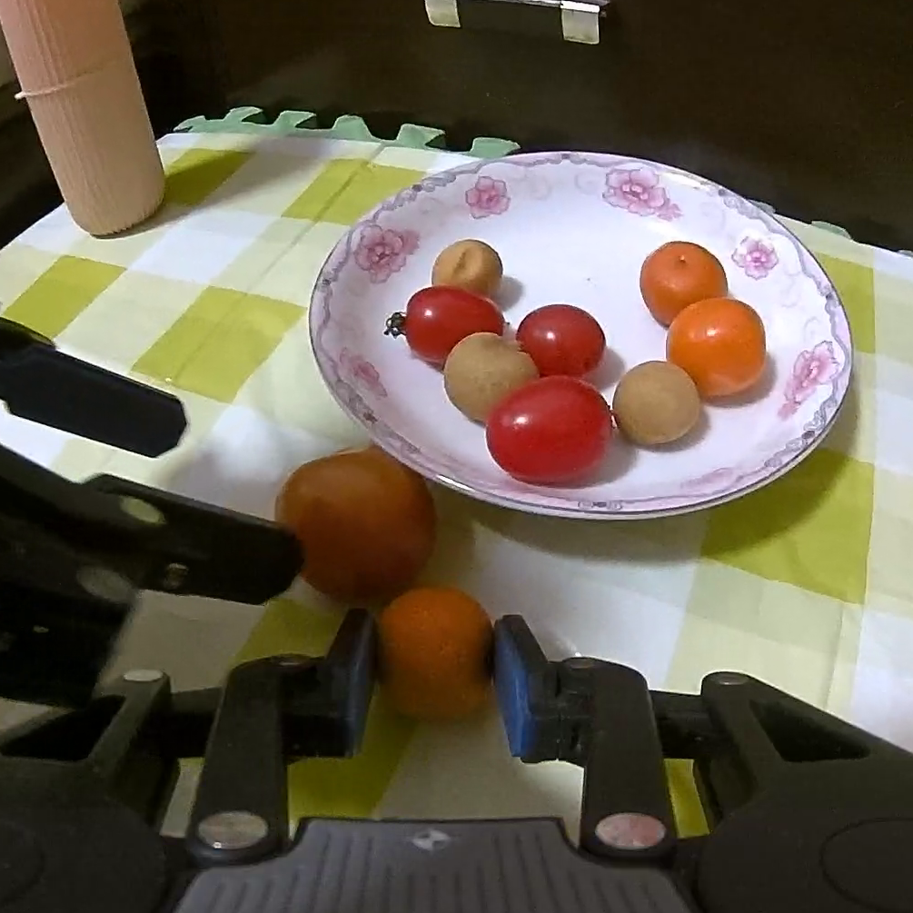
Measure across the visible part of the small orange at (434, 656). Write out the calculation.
Actual size ≈ 2.9 cm
Edges: (434, 586), (434, 721)
Size in pixels = 721 - 586 = 135 px
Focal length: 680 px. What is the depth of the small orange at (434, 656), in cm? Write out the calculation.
Distance from the camera = focal length × actual size / size in pixels = 680 × 2.9 / 135 = 14.6 cm
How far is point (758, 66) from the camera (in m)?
0.241
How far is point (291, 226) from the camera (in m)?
0.311
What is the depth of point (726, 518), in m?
0.195
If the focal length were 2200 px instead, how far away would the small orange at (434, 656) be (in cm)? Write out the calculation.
Distance from the camera = focal length × actual size / size in pixels = 2200 × 2.9 / 135 = 47.3 cm
